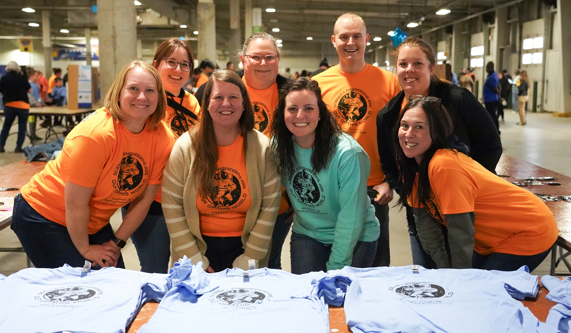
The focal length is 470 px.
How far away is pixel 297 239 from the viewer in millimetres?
2361

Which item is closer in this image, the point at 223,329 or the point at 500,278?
the point at 223,329

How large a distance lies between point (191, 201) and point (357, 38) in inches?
56.8

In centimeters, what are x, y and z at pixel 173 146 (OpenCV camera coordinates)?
(-55, -10, 230)

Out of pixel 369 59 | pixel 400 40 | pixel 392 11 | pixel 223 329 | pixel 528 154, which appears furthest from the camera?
pixel 369 59

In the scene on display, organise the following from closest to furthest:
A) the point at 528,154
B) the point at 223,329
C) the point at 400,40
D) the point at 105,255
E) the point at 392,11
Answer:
the point at 223,329 < the point at 105,255 < the point at 400,40 < the point at 528,154 < the point at 392,11

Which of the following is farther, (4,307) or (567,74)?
(567,74)

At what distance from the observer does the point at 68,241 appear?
7.22 ft

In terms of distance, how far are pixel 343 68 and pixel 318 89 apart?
27.5 inches

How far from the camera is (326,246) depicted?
7.70 feet

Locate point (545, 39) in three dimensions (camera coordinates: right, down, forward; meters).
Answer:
(9.03, -4.42, 16.28)

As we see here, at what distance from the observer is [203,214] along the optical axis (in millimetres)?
2309

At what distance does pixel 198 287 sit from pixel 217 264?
0.78 m

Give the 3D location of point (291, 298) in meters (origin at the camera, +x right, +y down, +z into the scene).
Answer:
(0.02, 0.44, 1.58)

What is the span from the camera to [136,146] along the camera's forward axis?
2166mm

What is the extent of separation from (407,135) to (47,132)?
10073mm

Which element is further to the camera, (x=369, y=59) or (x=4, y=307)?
(x=369, y=59)

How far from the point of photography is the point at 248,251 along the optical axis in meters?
2.28

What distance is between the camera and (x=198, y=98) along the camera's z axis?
2959 millimetres

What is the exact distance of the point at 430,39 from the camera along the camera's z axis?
1067 inches

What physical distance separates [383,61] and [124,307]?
36798 mm

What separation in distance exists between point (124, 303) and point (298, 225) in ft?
3.43

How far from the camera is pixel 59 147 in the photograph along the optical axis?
4867 millimetres
